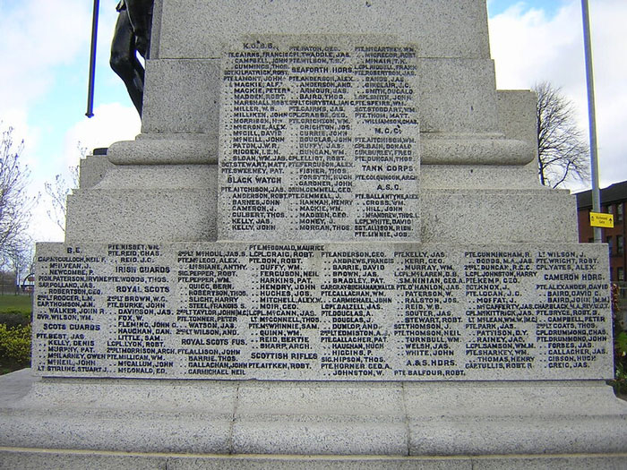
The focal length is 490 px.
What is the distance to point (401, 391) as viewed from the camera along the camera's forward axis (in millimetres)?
4332

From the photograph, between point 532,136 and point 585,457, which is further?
point 532,136

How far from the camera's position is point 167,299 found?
4.49 m

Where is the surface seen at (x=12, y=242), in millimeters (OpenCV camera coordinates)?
(-18663, 445, 30250)

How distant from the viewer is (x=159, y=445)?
13.1 ft

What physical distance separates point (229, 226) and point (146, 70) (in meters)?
2.17

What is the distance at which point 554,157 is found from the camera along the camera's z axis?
3059 cm

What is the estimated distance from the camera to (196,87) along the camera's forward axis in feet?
17.6

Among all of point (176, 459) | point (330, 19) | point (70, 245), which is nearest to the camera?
point (176, 459)

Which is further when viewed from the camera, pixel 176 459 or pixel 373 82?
pixel 373 82

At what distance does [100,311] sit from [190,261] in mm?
951

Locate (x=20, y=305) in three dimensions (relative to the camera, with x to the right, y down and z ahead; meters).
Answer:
(-14.95, 3.61, 24.83)

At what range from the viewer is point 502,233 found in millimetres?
4762

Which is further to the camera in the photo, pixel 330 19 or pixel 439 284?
pixel 330 19

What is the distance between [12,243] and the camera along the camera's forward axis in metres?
29.7

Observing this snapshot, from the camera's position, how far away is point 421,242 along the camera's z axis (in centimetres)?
471

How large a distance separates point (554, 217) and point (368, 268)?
194 centimetres

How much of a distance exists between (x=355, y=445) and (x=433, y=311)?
1.35 meters

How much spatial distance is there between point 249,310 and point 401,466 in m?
1.82

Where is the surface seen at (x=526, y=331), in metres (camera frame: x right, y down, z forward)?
(1.94, 0.88, 4.44)

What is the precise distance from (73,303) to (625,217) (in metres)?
53.3

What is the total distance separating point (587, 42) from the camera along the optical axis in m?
14.6

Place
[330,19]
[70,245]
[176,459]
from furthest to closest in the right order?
[330,19]
[70,245]
[176,459]
